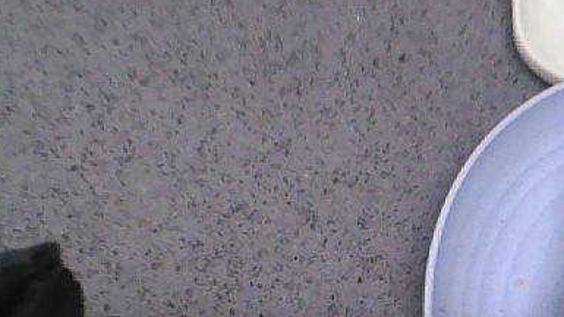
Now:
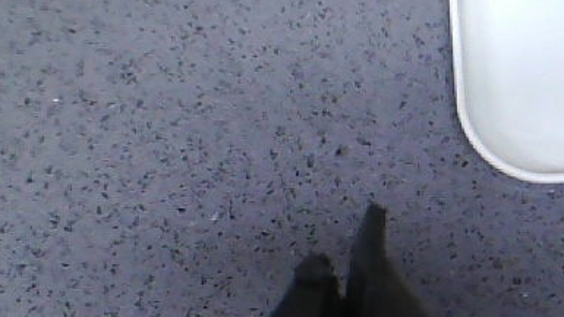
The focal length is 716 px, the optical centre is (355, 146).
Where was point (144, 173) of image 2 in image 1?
[223, 48]
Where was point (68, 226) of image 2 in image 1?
[145, 78]
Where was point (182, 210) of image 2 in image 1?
[254, 80]
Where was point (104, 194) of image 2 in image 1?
[184, 58]
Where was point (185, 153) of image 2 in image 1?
[264, 37]
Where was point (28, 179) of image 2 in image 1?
[115, 38]
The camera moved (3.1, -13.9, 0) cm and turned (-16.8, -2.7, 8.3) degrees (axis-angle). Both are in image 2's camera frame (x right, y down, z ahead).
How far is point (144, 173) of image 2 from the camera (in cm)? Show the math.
Same point in image 1: (223, 48)
Lens distortion: small
With the camera's turn undone = (223, 48) rotated by (16.8, 2.7, -8.3) degrees = (218, -159)
Parallax in y = -159 - 173 = -332 px
Pixels from centre = -159 - 146 = -305 px
Depth = (focal length · move down - pixels from centre · move ahead) / parallax = (716 · (-13.9) - (-305) · 0) / (-332) = (-9952.4 - 0) / (-332) = -9952.4 / (-332) = 30.0 cm
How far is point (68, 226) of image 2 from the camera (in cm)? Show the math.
Same point in image 1: (145, 78)
Lens distortion: small
With the camera's turn undone = (145, 78) rotated by (16.8, 2.7, -8.3) degrees = (145, -112)
Parallax in y = -112 - 226 = -338 px
Pixels from centre = -112 - 146 = -258 px
Depth = (focal length · move down - pixels from centre · move ahead) / parallax = (716 · (-13.9) - (-258) · 0) / (-338) = (-9952.4 - 0) / (-338) = -9952.4 / (-338) = 29.4 cm
